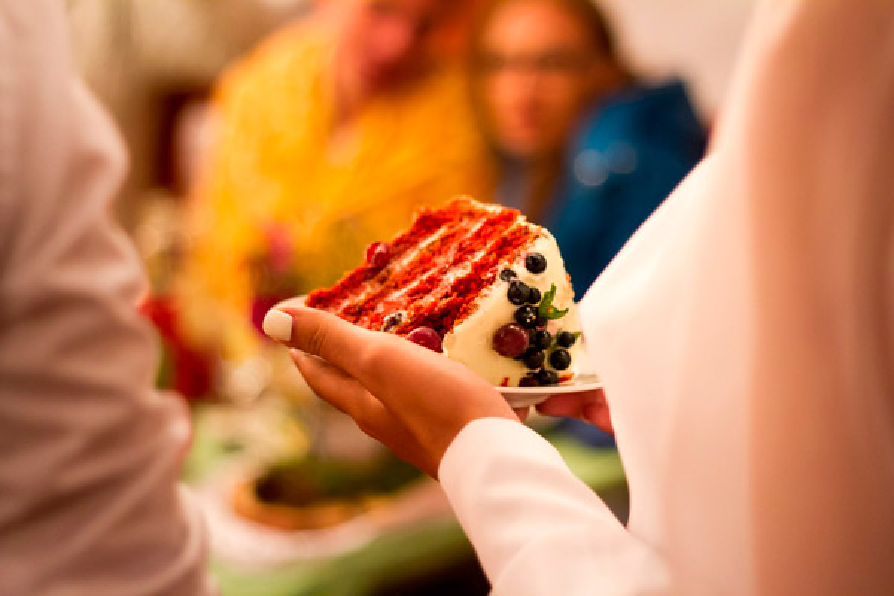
The white plate closer than 39 centimeters to the lens?
1. No
2. Yes
-> 1
Depth estimate for the spot at (93, 409), please.
1. 76 centimeters
2. 36 centimeters
-> 1
Is it the case that the spot at (93, 422) is closer to the camera than the spot at (735, 306)?
1. No
2. Yes
-> 1
The slice of cake: more than 120 centimeters from the lens or not?
1. No
2. Yes
-> 1
What is the distance between the camera and the spot at (803, 468)?
1. 28 centimeters
2. 14 centimeters
3. 53 centimeters
4. 103 centimeters
-> 3
Tell me the distance between the slice of cake located at (471, 292) and the white plate located at (549, 391).
1. 4 centimeters
2. 9 centimeters
3. 6 centimeters
4. 14 centimeters
-> 3
How much distance lies between the spot at (735, 306) and the spot at (93, 409), point to point?
1. 71 centimeters
2. 123 centimeters
3. 213 centimeters
4. 41 centimeters
-> 4
